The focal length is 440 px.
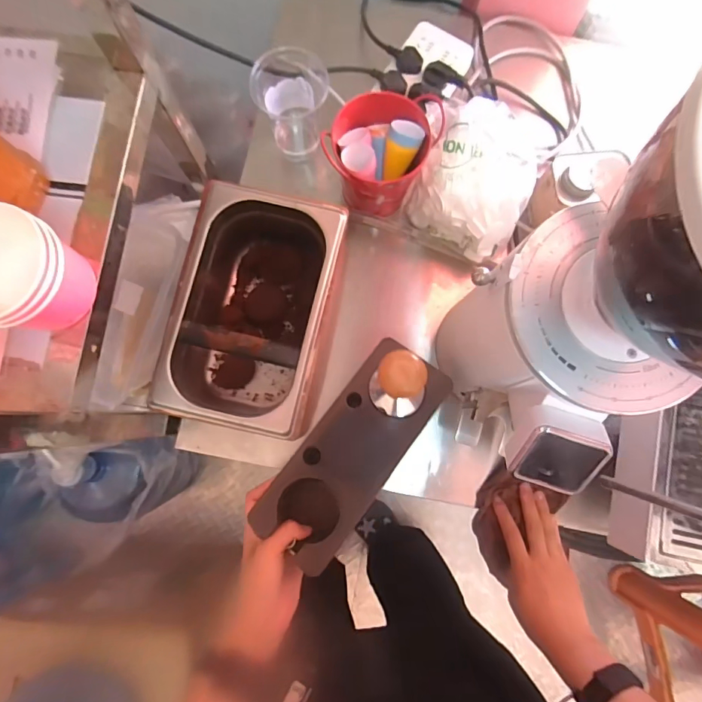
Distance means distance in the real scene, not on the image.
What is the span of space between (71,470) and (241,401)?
19.12 inches

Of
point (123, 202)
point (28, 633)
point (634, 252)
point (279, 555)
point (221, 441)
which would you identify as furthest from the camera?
point (28, 633)

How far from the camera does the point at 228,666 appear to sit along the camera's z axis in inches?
15.09

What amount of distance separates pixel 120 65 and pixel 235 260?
0.24m

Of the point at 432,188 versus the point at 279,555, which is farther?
the point at 432,188

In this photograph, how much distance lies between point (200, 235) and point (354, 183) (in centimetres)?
18.9

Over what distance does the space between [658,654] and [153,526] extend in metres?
1.42

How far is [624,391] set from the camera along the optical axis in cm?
32.4

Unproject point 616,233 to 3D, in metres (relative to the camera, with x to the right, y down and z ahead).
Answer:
(0.136, -0.060, 0.225)

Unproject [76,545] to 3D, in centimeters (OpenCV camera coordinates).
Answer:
(-79.8, 56.6, 125.1)

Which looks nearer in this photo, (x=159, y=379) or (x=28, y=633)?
(x=159, y=379)

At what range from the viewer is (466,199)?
51.6 cm

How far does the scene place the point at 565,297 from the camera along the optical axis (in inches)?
12.97

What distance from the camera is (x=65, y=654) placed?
0.80m

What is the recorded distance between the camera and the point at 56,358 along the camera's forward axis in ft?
1.14

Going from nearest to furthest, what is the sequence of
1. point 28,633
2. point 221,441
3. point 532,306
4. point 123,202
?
point 532,306 → point 123,202 → point 221,441 → point 28,633

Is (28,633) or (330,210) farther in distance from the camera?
(28,633)

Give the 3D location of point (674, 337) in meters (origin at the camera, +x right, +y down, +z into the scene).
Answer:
(0.166, -0.007, 0.226)

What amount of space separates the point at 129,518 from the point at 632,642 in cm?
133.6

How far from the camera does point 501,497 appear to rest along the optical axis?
0.54 meters

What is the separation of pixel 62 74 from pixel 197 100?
709 mm

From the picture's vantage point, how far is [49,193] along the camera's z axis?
1.211 ft

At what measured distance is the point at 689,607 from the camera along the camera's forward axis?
102.1 centimetres
